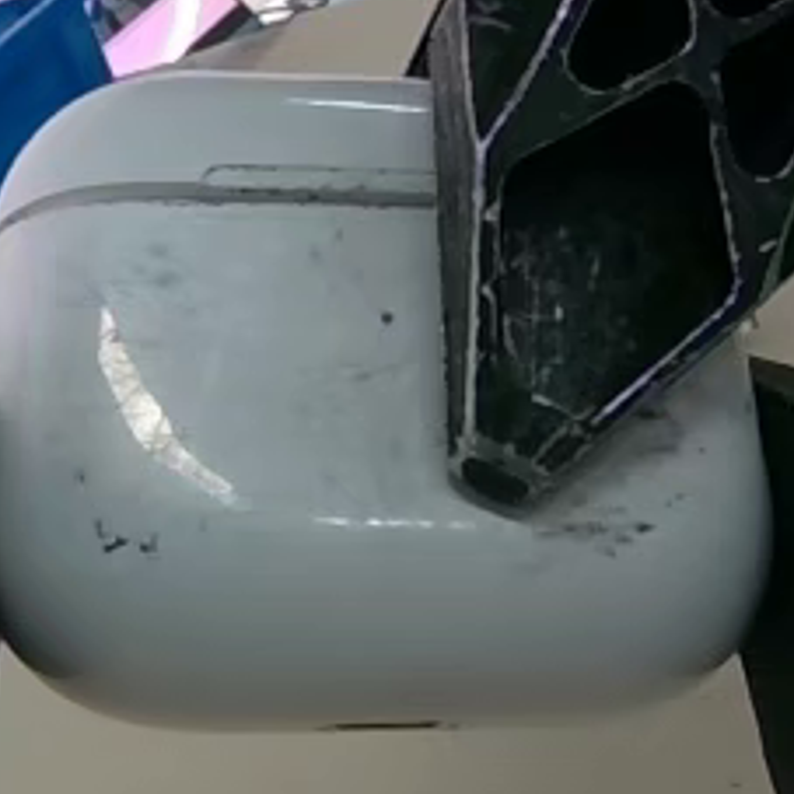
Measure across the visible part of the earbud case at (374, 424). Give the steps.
Actual size ~ 4.2 cm
Opposite edges: (374, 82), (374, 725)
Size in the image = 725 - 82 = 643 px
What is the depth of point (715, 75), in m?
0.08
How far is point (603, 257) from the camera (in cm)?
7.9
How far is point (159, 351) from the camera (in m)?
0.08
